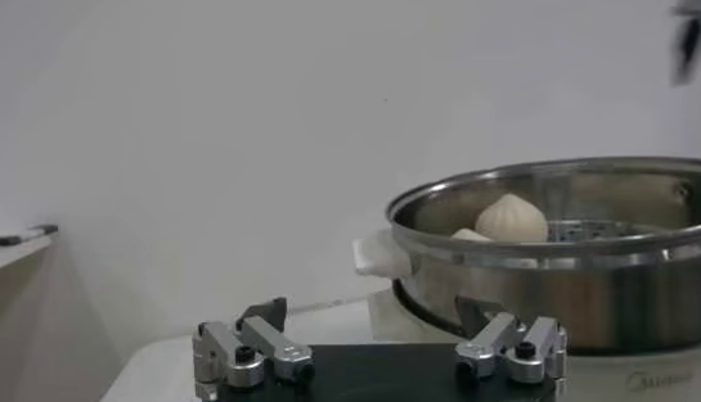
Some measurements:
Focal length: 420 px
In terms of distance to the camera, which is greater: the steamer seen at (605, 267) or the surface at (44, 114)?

Probably the surface at (44, 114).

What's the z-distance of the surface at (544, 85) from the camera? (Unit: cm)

The depth is 69.5 cm.

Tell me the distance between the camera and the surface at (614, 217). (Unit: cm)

It's roughly 45.1 cm from the lens.

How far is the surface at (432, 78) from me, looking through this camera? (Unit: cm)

I'd estimate 67.3 cm.

